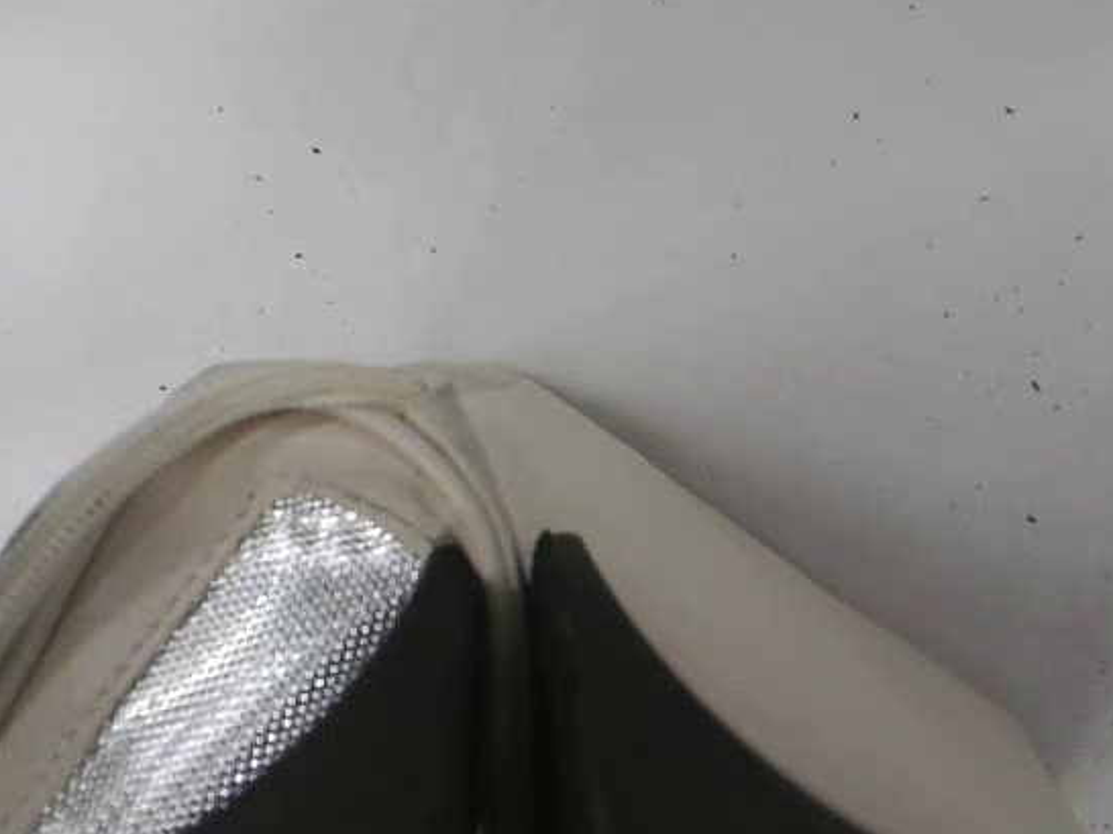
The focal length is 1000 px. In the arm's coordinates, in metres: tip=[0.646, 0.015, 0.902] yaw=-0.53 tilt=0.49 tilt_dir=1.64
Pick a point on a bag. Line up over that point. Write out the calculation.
Bag: pixel (498, 657)
Going straight down, the gripper lands at: (622, 509)
Error right in the picture ~ 0.005 m (as if seen from straight overhead; perspective puts the point's pixel left of the landing spot)
Error up in the picture ~ -0.001 m
Picture right, in the arm's axes = (cos(yaw), sin(yaw)) = (cos(-0.53), sin(-0.53)) = (0.863, -0.506)
Picture up, in the arm's axes = (-sin(yaw), cos(yaw)) = (0.506, 0.863)
Move = error right * picture right + error up * picture up = 0.005 * (0.863, -0.506) + (-0.001) * (0.506, 0.863) = (0.004, -0.003) m
Goal = tip + move = (0.646, 0.015) + (0.004, -0.003) = (0.650, 0.012) m
Length of the move = sqrt(0.004**2 + (-0.003)**2) = 0.005 m
Lined up already (within 0.02 m)? 0.005 < 0.02, so yes
